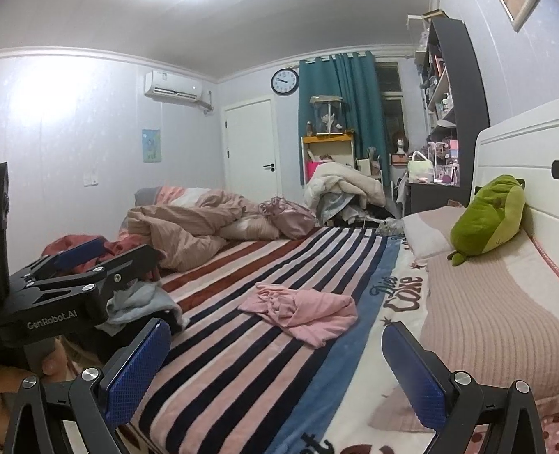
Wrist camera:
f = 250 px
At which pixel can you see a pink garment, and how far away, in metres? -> (300, 310), 0.54m
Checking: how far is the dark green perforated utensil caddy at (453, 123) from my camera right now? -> not found
